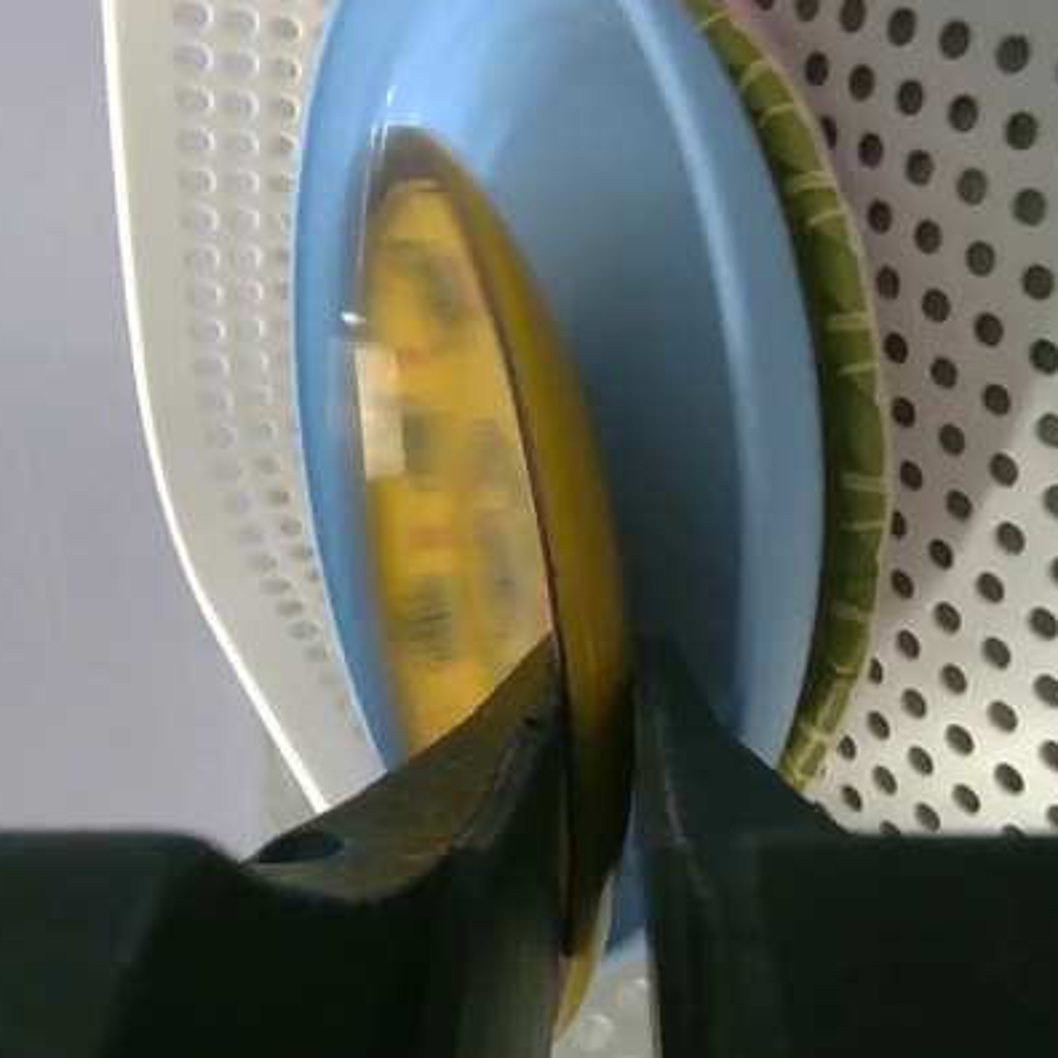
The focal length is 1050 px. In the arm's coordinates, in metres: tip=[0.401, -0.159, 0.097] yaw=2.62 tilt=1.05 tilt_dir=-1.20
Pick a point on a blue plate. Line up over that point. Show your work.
Blue plate: pixel (500, 25)
Spot straight below the gripper: (969, 554)
Offset right in the picture ≈ -0.072 m
Offset up in the picture ≈ 0.093 m
Picture right, in the arm's axes = (cos(yaw), sin(yaw)) = (cos(2.62), sin(2.62)) = (-0.867, 0.498)
Picture up, in the arm's axes = (-sin(yaw), cos(yaw)) = (-0.498, -0.867)
Move = offset right * picture right + offset up * picture up = -0.072 * (-0.867, 0.498) + 0.093 * (-0.498, -0.867) = (0.016, -0.116) m
Target = tip + move = (0.401, -0.159) + (0.016, -0.116) = (0.417, -0.275) m
Length of the move = sqrt(0.016^2 + (-0.116)^2) = 0.117 m
Lined up to begin with (within 0.02 m)? 0.117 >= 0.02, so no
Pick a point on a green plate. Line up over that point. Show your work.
Green plate: pixel (821, 225)
Spot straight below the gripper: (969, 554)
Offset right in the picture ≈ 0.001 m
Offset up in the picture ≈ 0.058 m
Picture right, in the arm's axes = (cos(yaw), sin(yaw)) = (cos(2.62), sin(2.62)) = (-0.867, 0.498)
Picture up, in the arm's axes = (-sin(yaw), cos(yaw)) = (-0.498, -0.867)
Move = offset right * picture right + offset up * picture up = 0.001 * (-0.867, 0.498) + 0.058 * (-0.498, -0.867) = (-0.030, -0.050) m
Target = tip + move = (0.401, -0.159) + (-0.030, -0.050) = (0.371, -0.209) m
Length of the move = sqrt((-0.030)^2 + (-0.050)^2) = 0.058 m
Lined up to begin with (within 0.02 m)? 0.058 >= 0.02, so no
